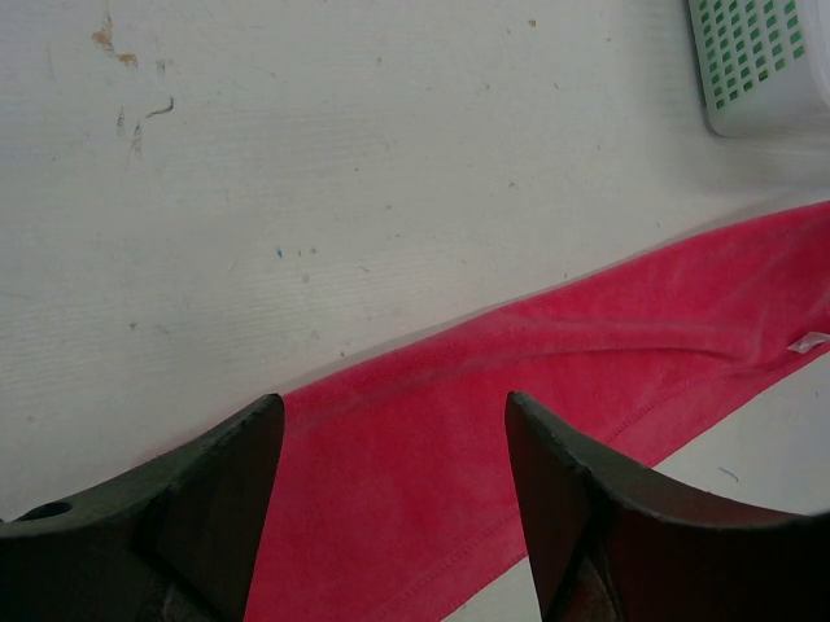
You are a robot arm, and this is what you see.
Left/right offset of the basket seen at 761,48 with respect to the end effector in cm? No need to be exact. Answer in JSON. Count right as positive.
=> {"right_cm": 25}
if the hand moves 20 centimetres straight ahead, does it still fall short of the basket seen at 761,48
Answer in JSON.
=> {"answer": true}
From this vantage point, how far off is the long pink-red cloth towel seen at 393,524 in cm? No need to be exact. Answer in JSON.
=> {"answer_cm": 27}
